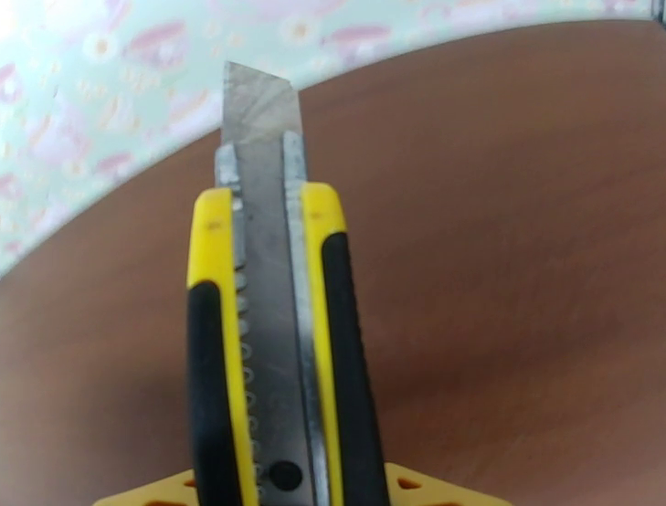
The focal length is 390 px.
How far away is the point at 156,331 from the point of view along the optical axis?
0.28 metres

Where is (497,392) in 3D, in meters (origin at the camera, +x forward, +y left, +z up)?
(0.176, -0.086, -0.070)

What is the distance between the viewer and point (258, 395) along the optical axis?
63mm

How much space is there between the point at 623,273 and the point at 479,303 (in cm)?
9.4

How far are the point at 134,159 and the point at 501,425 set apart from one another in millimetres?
458

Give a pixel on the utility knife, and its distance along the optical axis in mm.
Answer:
[268,359], 66 mm

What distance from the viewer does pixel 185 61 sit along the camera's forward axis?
1.036 feet

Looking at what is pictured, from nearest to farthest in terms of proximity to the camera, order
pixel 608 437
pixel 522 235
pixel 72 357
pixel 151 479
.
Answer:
pixel 608 437
pixel 522 235
pixel 151 479
pixel 72 357

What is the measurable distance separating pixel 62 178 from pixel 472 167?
484 millimetres

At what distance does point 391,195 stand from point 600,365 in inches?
6.52

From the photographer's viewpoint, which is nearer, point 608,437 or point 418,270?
point 608,437

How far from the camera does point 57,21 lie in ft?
0.74

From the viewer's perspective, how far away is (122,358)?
0.28m

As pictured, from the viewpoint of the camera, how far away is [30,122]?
0.31 m

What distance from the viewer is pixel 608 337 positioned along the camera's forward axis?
161 millimetres

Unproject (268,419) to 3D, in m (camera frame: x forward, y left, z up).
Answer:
(0.062, 0.011, -0.029)

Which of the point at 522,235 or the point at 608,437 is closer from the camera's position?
the point at 608,437

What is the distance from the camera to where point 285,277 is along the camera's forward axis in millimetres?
71
